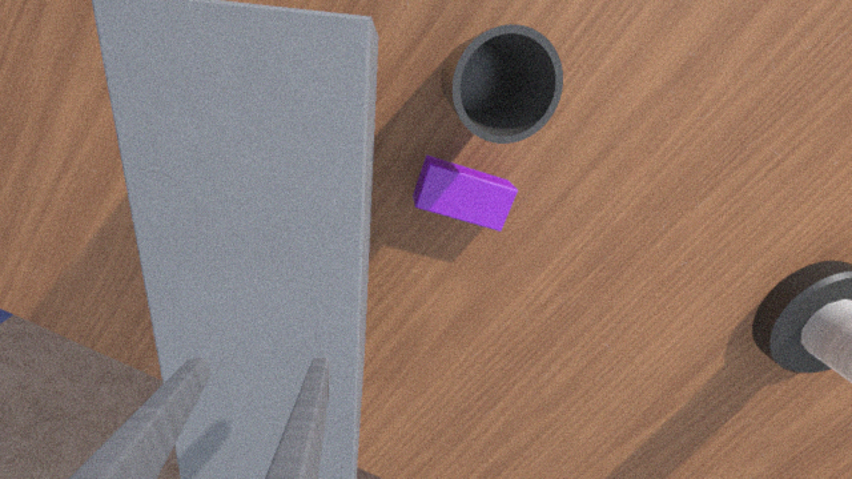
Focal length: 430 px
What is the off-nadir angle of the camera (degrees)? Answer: 24
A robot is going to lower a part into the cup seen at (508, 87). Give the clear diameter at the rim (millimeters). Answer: 41
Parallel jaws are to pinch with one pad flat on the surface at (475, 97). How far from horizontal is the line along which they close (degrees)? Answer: 90
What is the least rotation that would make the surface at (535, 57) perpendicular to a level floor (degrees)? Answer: 3
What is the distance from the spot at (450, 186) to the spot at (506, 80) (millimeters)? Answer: 67
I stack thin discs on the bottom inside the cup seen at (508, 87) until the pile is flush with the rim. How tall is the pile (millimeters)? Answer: 64
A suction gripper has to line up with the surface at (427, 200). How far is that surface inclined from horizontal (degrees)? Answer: 1
